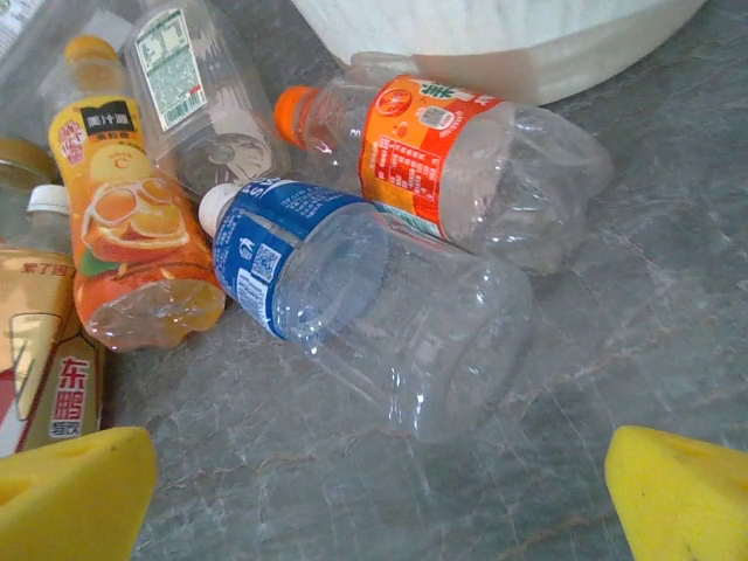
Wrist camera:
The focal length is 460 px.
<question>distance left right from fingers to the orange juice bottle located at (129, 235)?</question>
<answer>Looks like 11.2 cm to the left.</answer>
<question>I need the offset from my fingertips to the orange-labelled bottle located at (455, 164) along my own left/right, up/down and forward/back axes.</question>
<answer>2.7 cm to the right, 3.7 cm up and 9.5 cm forward, relative to the hand.</answer>
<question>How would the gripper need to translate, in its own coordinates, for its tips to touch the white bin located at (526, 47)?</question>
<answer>Shift 5.4 cm to the right, 7.5 cm up and 11.9 cm forward.</answer>
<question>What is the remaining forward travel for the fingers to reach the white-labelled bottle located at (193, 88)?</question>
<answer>It's 16.1 cm.</answer>
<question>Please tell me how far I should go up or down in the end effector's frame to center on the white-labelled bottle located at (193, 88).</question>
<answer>Go 5.9 cm up.</answer>
